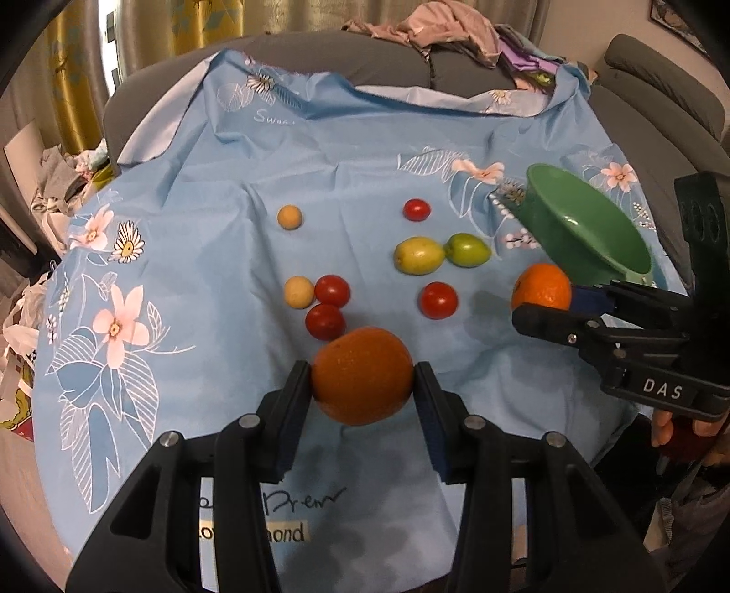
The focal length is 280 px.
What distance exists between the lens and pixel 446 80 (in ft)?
1.660

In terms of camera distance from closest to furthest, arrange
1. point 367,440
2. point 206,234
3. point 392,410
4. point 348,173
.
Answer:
point 392,410
point 367,440
point 206,234
point 348,173

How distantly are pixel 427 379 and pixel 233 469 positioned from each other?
0.075m

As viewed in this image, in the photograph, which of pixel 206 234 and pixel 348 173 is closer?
pixel 206 234

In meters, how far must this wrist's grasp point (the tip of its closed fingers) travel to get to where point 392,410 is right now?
0.030

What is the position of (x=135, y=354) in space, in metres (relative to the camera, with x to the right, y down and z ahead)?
(-0.200, 0.049, 0.178)

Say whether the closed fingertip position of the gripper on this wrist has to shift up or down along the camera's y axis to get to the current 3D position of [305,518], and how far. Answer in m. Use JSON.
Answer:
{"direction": "down", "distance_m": 0.094}

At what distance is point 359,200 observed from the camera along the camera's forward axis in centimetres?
31.4

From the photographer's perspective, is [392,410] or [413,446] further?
[413,446]

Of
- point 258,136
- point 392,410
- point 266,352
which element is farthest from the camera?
point 258,136

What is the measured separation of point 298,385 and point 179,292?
0.642 feet

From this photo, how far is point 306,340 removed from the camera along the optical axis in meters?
0.205

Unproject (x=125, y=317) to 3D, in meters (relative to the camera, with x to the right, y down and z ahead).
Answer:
(-0.231, 0.019, 0.195)

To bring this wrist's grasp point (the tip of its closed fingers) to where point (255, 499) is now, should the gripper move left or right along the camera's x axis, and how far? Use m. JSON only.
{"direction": "left", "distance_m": 0.026}

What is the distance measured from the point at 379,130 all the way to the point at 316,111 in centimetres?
14.1

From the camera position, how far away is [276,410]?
0.082 m

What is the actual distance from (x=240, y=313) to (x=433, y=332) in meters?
0.152

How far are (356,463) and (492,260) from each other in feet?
0.782

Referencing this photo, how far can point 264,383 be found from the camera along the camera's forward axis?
6.48 inches

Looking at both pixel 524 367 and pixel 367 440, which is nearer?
pixel 367 440

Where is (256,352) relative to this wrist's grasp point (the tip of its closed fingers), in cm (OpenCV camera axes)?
(-7.3, 0.2, 4.3)

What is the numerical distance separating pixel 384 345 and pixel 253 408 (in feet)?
0.392

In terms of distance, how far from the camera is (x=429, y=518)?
13.1cm

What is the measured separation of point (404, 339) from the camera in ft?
0.712

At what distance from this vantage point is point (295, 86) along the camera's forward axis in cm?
39.7

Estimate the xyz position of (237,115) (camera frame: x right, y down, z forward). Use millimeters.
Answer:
(-239, -339, 398)

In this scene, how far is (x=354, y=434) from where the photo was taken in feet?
0.475
